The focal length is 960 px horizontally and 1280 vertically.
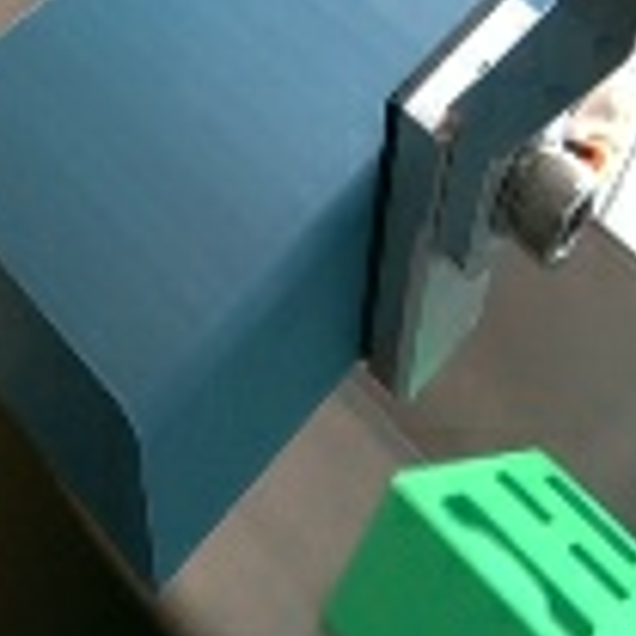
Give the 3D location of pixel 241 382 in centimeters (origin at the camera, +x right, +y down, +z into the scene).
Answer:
(-0.9, 0.6, 10.7)

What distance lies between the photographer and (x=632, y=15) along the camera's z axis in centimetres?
9.8

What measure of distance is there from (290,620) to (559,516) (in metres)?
0.167

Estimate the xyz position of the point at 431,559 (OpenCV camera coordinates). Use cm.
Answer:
(3.8, 6.3, 33.0)

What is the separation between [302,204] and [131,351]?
0.023 m

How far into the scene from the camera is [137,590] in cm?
17.0

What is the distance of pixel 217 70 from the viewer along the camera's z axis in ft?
0.385

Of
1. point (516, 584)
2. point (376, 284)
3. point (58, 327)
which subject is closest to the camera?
point (58, 327)

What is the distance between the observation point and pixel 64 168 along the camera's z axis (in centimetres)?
11.1

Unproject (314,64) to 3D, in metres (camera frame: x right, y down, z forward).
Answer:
(-0.001, -0.023, 0.118)

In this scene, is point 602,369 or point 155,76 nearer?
point 155,76

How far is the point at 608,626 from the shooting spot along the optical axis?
0.370 metres

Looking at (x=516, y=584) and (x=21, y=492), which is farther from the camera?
(x=516, y=584)

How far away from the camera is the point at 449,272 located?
0.124m

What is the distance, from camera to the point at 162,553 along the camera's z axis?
0.113 metres

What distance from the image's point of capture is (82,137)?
11.3 cm

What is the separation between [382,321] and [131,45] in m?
0.042

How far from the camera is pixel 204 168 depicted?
0.362 feet

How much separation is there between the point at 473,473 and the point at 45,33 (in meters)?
0.316

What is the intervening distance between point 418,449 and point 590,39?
0.499 metres

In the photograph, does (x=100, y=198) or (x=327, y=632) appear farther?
(x=327, y=632)

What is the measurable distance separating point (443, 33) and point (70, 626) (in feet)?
0.358

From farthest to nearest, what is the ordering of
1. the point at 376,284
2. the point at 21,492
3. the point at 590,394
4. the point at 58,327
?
the point at 590,394 > the point at 21,492 > the point at 376,284 > the point at 58,327
